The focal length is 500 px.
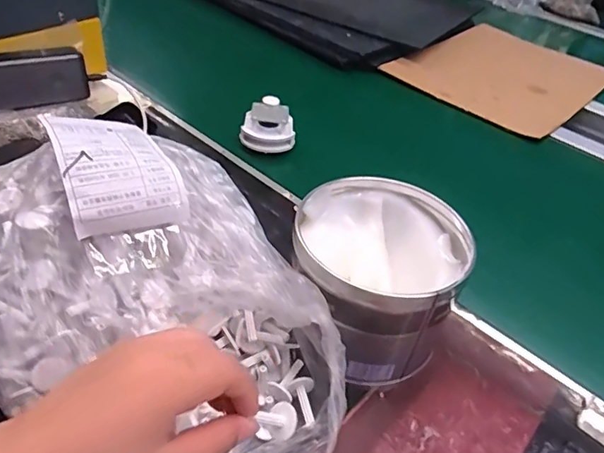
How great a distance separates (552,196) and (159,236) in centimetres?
63.9

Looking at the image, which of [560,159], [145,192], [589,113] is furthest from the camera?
[589,113]

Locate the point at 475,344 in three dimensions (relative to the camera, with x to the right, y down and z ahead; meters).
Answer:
(0.143, 0.098, 0.423)

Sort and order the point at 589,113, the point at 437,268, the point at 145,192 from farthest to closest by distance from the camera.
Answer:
the point at 589,113 > the point at 437,268 > the point at 145,192

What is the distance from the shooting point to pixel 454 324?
433 mm

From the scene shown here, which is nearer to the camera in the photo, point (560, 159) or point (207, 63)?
point (560, 159)

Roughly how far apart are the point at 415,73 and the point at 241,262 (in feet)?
1.999

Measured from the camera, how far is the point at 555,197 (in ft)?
2.505

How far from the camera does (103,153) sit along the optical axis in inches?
12.73

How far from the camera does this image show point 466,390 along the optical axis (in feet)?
1.272

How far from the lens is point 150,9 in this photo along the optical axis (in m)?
1.148

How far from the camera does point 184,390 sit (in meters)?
0.226

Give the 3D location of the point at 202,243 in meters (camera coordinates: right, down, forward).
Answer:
(-0.068, 0.011, 0.340)

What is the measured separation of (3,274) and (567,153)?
717 millimetres

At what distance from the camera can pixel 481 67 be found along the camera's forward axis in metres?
0.894

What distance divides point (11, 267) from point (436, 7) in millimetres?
962

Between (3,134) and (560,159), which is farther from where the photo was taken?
(560,159)

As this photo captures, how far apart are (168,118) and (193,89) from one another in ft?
1.836

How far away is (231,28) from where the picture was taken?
1.087m

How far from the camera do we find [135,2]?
1.140 m

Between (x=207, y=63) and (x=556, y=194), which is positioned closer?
(x=556, y=194)

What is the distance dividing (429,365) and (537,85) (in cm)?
64.9

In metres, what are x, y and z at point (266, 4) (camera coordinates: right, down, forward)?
(-0.069, -0.427, 0.962)
